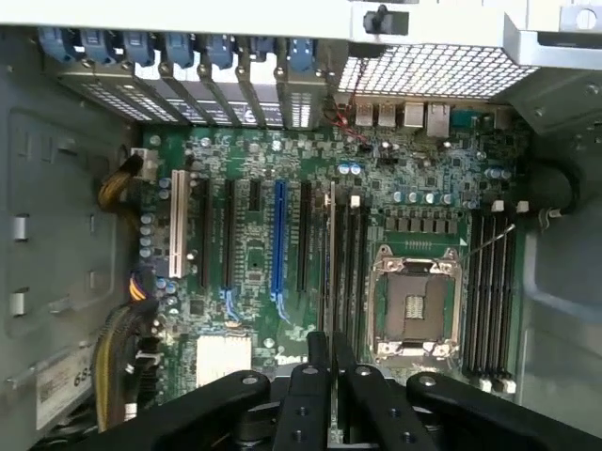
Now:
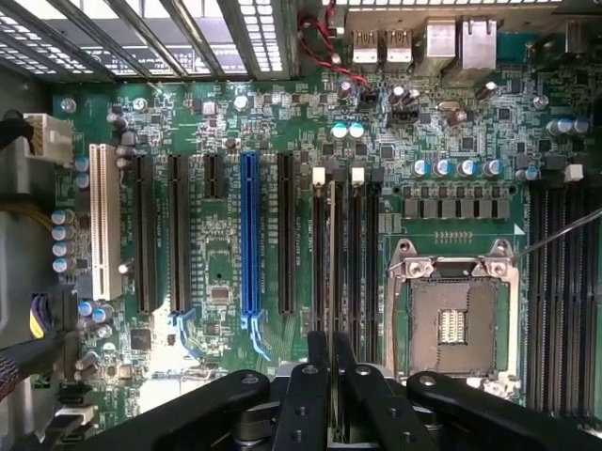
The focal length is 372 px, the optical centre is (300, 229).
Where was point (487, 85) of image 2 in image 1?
[445, 144]
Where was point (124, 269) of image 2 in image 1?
[191, 256]
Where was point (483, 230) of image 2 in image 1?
[439, 241]
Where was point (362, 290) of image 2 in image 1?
[354, 279]
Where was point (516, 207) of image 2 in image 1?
[462, 226]
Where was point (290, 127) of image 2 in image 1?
[309, 164]
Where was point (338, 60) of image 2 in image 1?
[345, 121]
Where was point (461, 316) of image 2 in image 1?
[421, 299]
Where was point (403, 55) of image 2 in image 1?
[389, 122]
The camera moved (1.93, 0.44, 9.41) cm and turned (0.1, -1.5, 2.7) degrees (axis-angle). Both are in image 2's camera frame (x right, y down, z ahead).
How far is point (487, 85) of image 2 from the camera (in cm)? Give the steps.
Match in image 1: (445, 144)
Lens distortion: small
Without the rotation = (445, 144) rotated by (-0.1, 1.5, -2.7) degrees = (452, 137)
Shift in y = 137 − 85 = 52 px
Pixels from centre = 137 − 229 = -92 px
Depth = (focal length × move down − pixels from centre × move ahead) / shift = (372 × 0.44 − (-92) × 9.41) / 52 = (163.68 − (-865.72)) / 52 = 1029.4 / 52 = 19.8 cm
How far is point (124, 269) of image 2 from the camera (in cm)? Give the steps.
Match in image 1: (191, 256)
Lens distortion: small
Without the rotation = (191, 256) rotated by (-0.1, 1.5, -2.7) degrees = (203, 261)
Shift in x = 203 − 124 = 79 px
Pixels from centre = 203 − 300 = -97 px
Depth = (focal length × move right − pixels from centre × move ahead) / shift = (372 × 1.93 − (-97) × 9.41) / 79 = (717.96 − (-912.77)) / 79 = 1630.73 / 79 = 20.6 cm
